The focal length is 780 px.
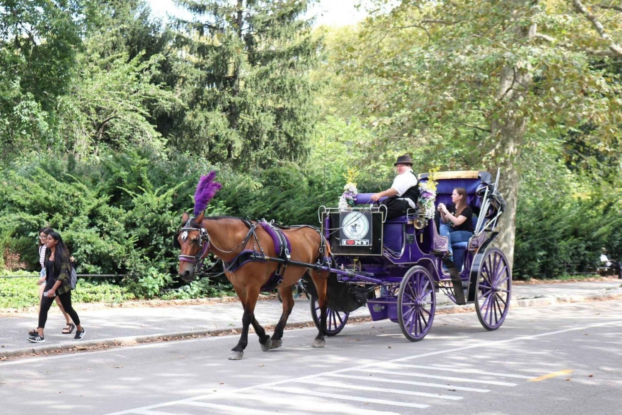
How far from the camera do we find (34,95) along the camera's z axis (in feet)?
66.1

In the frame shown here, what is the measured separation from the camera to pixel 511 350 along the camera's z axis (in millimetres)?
10836

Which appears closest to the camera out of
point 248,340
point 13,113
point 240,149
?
point 248,340

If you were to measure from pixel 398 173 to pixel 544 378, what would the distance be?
4.49 meters

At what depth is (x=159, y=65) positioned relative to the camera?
36406 mm

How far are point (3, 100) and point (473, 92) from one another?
38.1 ft

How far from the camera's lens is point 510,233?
20.4 metres

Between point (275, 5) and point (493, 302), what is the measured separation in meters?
17.0

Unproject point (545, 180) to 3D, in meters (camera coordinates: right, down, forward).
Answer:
(9.70, -1.13, 32.09)

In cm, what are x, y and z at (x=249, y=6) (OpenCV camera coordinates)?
(-307, -1006, 3894)

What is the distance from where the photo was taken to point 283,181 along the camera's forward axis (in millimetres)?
20969

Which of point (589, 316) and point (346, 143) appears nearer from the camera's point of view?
point (589, 316)

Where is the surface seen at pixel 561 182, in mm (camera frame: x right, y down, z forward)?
(10557, -1048, 32719)

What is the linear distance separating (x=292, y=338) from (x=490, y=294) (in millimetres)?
3659

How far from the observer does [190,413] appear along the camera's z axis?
695 cm

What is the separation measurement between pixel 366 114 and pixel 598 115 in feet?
22.1

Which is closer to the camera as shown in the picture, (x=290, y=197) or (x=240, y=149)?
(x=290, y=197)

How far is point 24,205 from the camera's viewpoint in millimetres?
16953

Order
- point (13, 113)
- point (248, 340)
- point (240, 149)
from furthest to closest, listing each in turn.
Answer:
point (240, 149), point (13, 113), point (248, 340)

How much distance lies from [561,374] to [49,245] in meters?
7.39

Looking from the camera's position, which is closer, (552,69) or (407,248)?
(407,248)

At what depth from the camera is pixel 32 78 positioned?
777 inches

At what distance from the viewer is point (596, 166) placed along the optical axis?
116 feet
